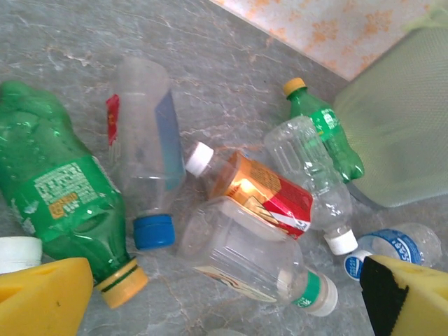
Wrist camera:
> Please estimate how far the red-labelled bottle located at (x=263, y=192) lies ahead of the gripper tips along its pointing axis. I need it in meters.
0.148 m
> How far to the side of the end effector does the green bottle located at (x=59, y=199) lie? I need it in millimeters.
98 mm to the left
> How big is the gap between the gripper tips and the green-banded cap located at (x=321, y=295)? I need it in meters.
0.209 m
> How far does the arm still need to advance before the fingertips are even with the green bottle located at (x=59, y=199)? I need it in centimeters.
6.7 cm
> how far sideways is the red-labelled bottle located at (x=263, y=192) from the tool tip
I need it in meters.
0.035 m to the right
